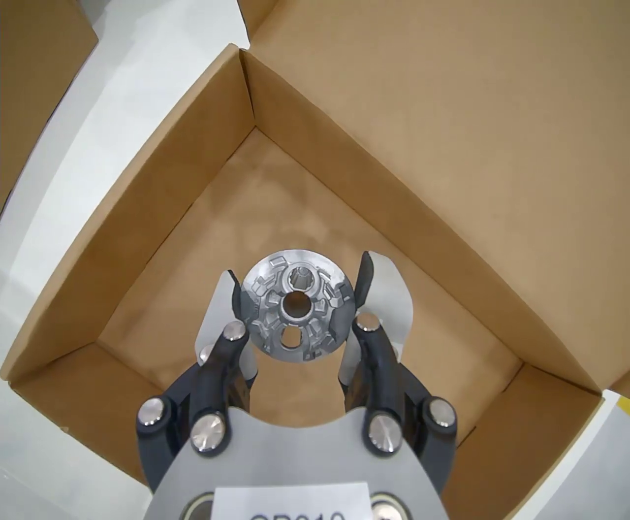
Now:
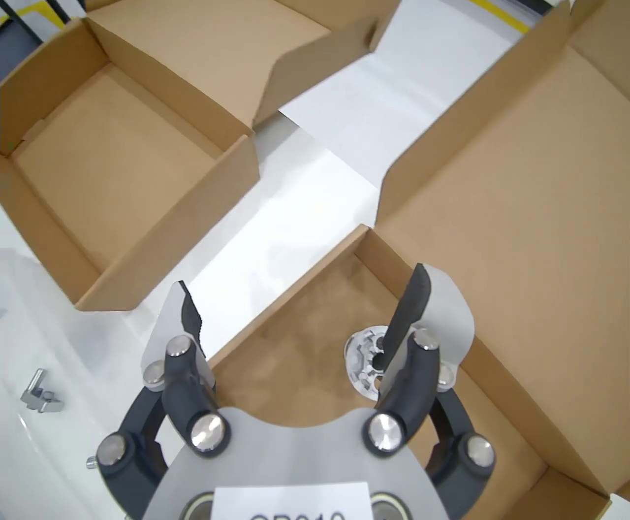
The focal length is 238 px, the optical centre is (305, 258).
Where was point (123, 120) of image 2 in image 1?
out of view
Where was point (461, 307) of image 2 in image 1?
moved
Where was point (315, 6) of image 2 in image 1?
out of view
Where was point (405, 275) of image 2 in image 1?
[317, 134]
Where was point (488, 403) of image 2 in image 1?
[452, 302]
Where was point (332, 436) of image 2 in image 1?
on the gripper
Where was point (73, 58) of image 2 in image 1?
out of view
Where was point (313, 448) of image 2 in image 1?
on the gripper
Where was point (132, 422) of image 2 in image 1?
on the gripper
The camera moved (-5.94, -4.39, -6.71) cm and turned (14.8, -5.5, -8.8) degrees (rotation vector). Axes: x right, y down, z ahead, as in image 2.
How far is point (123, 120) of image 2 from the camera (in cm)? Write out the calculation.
Match in image 1: out of view, so can't triangulate
Estimated depth ≈ 30.3 cm
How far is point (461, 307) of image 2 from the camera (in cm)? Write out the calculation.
Match in image 1: it moved, so can't triangulate
Estimated depth ≈ 8.3 cm
